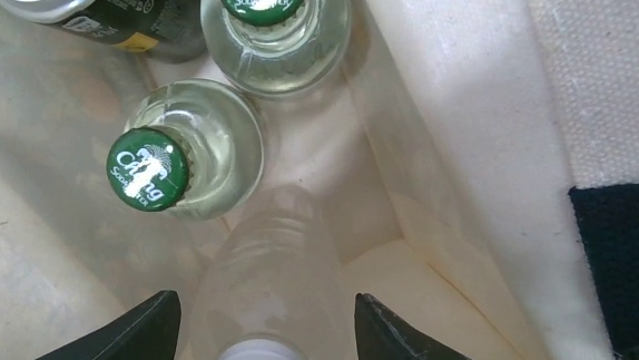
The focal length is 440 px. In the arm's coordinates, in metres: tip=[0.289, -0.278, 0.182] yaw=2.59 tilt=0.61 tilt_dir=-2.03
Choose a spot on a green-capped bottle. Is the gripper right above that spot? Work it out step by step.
Green-capped bottle: pixel (276, 13)
Going straight down, the gripper lands at: (265, 300)
Offset right in the picture ≈ 0.004 m
Offset up in the picture ≈ 0.089 m
Picture right, in the arm's axes = (cos(yaw), sin(yaw)) = (cos(2.59), sin(2.59)) = (-0.852, 0.524)
Picture up, in the arm's axes = (-sin(yaw), cos(yaw)) = (-0.524, -0.852)
Move = offset right × picture right + offset up × picture up = 0.004 × (-0.852, 0.524) + 0.089 × (-0.524, -0.852) = (-0.050, -0.074) m
Target = tip + move = (0.289, -0.278) + (-0.050, -0.074) = (0.239, -0.352) m
Length of the move = √((-0.050)² + (-0.074)²) = 0.089 m
Lined up (within 0.02 m)? 0.089 ≥ 0.02, so no
